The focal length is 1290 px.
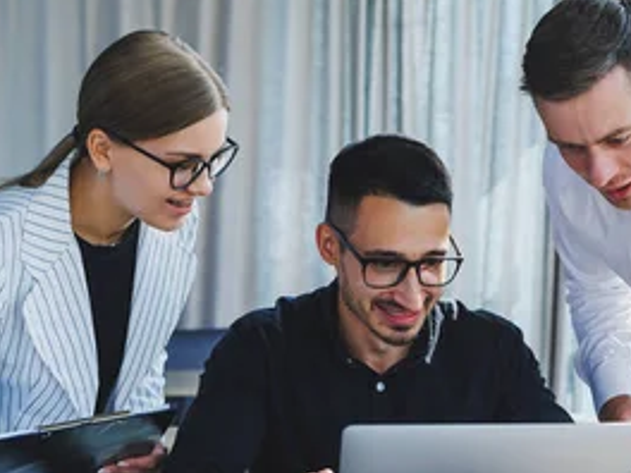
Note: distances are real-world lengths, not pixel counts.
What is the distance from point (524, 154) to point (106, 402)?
317cm

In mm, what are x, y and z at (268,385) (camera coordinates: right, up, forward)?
(-72, -232, 2009)

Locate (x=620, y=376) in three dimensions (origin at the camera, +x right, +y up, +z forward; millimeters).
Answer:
(543, -249, 2275)

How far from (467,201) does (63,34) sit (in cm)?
168

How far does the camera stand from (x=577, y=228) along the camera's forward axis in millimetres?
2301

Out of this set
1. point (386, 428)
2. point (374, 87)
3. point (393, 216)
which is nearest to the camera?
point (386, 428)

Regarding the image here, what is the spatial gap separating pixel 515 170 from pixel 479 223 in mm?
254

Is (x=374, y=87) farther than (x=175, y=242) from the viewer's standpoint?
Yes

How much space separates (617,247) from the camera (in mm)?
2238

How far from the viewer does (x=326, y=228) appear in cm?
200

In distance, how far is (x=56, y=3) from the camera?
5015mm

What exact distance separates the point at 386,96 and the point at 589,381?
9.29 feet

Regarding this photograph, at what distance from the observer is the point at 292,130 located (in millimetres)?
5038

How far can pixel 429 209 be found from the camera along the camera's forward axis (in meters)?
1.92

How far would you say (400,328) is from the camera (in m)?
1.95

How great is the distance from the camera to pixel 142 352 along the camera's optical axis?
2.21m

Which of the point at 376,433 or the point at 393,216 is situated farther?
the point at 393,216

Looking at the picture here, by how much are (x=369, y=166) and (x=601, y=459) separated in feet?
2.25

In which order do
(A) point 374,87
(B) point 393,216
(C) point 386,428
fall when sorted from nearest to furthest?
1. (C) point 386,428
2. (B) point 393,216
3. (A) point 374,87

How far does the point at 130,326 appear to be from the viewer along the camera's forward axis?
217 centimetres

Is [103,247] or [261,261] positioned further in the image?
[261,261]

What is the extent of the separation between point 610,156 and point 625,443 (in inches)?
20.8

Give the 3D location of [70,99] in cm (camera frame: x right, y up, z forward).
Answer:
(-94, 53, 504)
